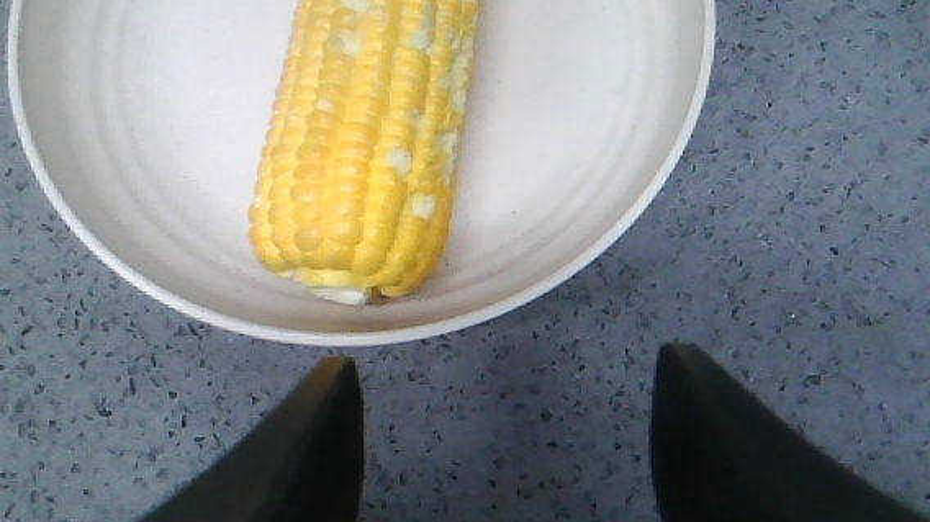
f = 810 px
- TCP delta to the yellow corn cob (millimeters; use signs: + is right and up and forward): (-33, 8, 67)
